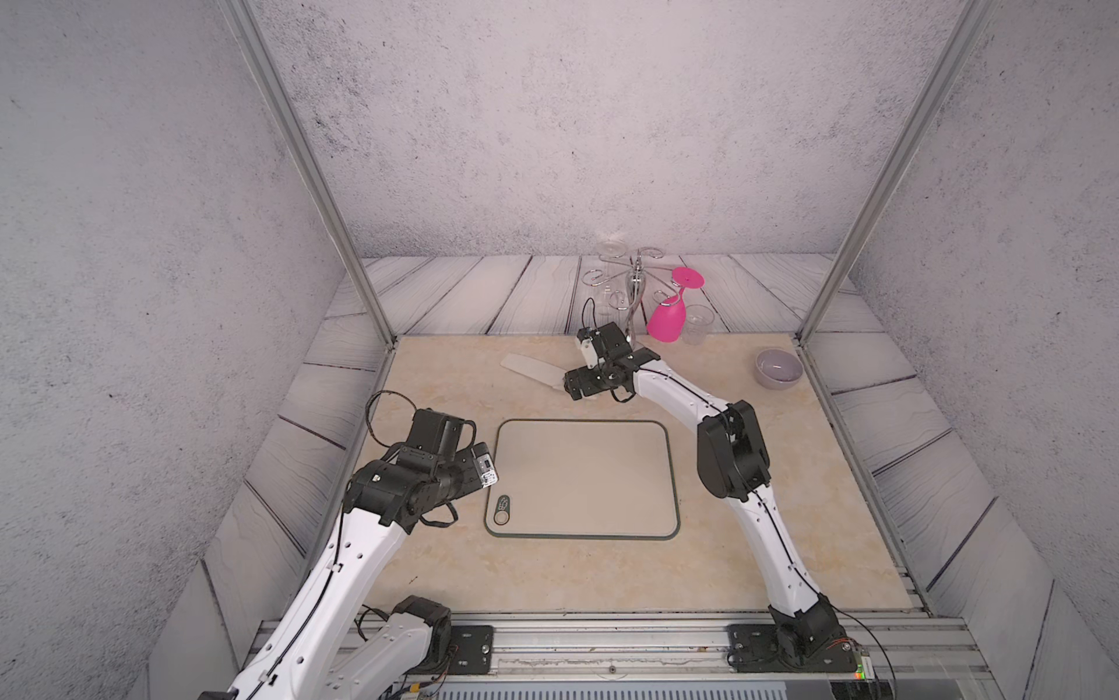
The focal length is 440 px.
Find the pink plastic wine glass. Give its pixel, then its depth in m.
(666, 322), 1.050 m
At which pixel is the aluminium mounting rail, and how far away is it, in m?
(661, 646), 0.756 m
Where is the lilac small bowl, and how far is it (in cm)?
(776, 368), 111.5 cm
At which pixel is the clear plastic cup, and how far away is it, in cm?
(699, 317), 122.1 cm
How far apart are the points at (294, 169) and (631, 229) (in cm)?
71.4
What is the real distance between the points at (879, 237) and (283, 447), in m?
1.308
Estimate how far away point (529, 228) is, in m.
1.030
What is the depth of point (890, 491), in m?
0.950
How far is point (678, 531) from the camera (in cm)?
87.9
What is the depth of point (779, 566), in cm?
64.7
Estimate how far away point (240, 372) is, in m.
0.721
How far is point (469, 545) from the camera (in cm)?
87.0
